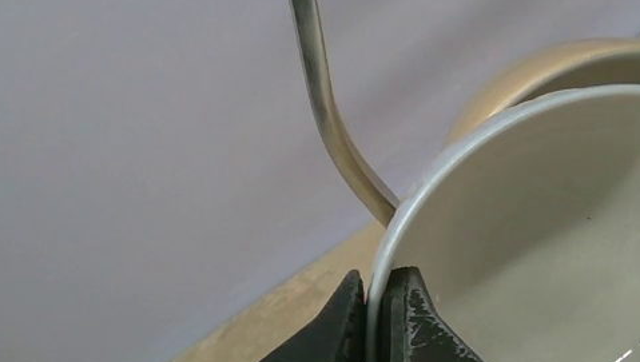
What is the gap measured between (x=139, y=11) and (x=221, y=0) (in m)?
0.054

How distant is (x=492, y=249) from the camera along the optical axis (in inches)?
6.08

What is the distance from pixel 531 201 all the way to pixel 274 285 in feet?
1.252

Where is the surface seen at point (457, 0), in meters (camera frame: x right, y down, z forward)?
(0.099, -0.130, 0.402)

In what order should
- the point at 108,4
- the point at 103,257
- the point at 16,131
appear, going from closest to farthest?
the point at 108,4 → the point at 16,131 → the point at 103,257

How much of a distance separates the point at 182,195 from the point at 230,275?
0.084 meters

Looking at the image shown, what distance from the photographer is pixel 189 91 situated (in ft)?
1.415

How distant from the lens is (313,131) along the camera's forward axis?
446mm

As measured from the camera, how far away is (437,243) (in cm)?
14.6

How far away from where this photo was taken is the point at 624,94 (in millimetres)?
119

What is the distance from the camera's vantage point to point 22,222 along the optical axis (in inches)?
18.96

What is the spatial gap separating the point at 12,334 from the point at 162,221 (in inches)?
6.92

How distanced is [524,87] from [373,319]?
0.084m

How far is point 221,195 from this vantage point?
18.55 inches

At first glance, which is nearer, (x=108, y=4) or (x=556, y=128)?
(x=556, y=128)

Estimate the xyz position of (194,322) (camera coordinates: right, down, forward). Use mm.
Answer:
(-107, 125, 530)

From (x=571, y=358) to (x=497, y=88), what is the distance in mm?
84

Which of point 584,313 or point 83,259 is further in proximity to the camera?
point 83,259

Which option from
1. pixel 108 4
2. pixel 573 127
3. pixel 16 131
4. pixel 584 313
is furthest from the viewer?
pixel 16 131

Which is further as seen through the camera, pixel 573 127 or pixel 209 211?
pixel 209 211

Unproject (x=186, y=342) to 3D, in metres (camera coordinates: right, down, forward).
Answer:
(-0.116, 0.145, 0.540)

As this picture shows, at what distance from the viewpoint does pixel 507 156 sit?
138mm

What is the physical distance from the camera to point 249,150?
1.486ft
